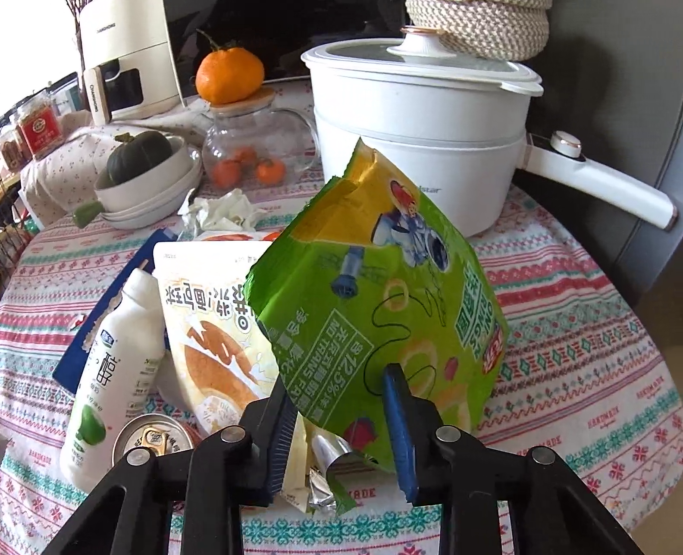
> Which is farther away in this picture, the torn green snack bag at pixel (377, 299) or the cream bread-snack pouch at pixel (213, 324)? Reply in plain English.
For the torn green snack bag at pixel (377, 299) versus the cream bread-snack pouch at pixel (213, 324), the deeper object is the cream bread-snack pouch.
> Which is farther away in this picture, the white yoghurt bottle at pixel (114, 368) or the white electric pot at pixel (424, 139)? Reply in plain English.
For the white yoghurt bottle at pixel (114, 368) versus the white electric pot at pixel (424, 139), the deeper object is the white electric pot.
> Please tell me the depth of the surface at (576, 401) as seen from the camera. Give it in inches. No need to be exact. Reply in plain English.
The distance between the lens and the surface at (576, 401) is 8 in.
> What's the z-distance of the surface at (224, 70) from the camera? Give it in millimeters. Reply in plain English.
From where the picture was taken, the surface at (224, 70) is about 287 mm away.
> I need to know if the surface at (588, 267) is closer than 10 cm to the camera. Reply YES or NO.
NO
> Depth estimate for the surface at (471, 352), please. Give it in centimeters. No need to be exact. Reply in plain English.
Relative to the camera, the surface at (471, 352) sits at a depth of 14 cm.
